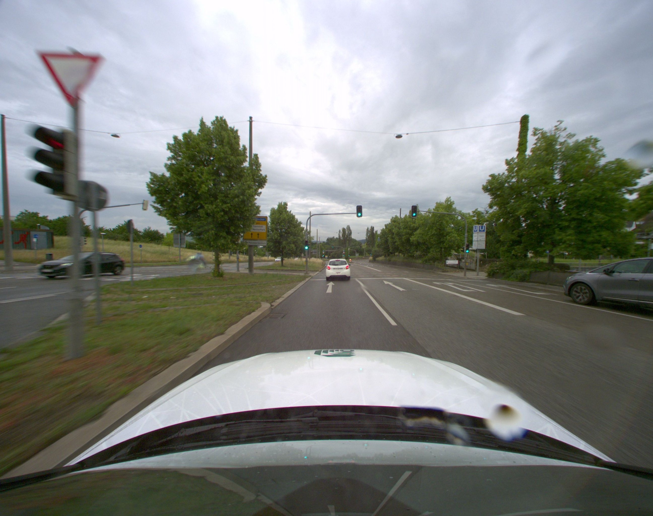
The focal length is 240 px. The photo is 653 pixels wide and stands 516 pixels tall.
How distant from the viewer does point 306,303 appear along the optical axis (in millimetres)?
8368

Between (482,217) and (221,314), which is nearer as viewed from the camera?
(221,314)

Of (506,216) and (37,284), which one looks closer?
(37,284)

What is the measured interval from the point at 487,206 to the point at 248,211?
15.6m

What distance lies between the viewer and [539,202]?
49.1ft

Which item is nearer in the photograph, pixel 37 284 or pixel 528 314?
pixel 528 314

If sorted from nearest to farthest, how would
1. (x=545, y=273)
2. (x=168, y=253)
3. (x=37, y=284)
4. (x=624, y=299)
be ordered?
(x=624, y=299)
(x=37, y=284)
(x=545, y=273)
(x=168, y=253)

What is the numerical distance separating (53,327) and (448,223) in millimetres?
31295

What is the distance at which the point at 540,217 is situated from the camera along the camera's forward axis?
14.3 meters

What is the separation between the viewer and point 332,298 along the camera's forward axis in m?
8.97

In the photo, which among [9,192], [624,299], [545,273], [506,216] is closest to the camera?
[624,299]

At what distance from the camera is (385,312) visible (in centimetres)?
661

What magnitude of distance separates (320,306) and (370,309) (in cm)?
161

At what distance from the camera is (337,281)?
15.5 m

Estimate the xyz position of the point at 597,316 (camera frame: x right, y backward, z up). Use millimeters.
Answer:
(6691, -6144, -1481)

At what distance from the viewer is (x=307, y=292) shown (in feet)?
35.4

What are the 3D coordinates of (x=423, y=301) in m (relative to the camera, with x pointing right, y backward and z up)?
(3.00, -7.89, -1.45)

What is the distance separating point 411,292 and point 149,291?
1044 cm

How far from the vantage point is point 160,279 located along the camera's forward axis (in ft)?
42.0

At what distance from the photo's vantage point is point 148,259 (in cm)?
4003

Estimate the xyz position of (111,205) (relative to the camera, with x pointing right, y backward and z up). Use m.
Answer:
(-20.74, -23.06, 4.74)

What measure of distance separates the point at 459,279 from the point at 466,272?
372 inches

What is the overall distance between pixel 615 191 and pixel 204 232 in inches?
843
